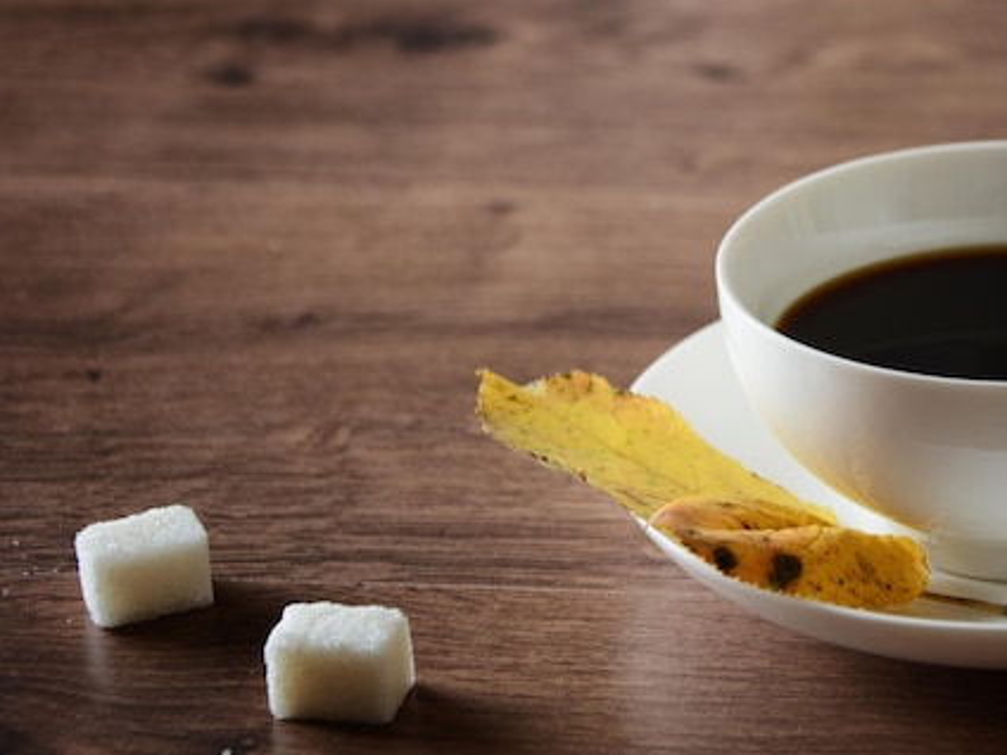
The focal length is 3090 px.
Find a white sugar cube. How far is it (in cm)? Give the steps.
Location: (338, 663)
Edges: (267, 665), (412, 658)
Size in pixels = √((412 − 267)² + (665 − 658)²) = 145 px
True size ≈ 2.2 cm
Depth = focal length × true size ÷ size in pixels = 3090 × 2.2 ÷ 145 = 46.9 cm
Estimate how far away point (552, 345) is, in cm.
61.4
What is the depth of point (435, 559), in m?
0.524
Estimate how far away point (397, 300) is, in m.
0.636
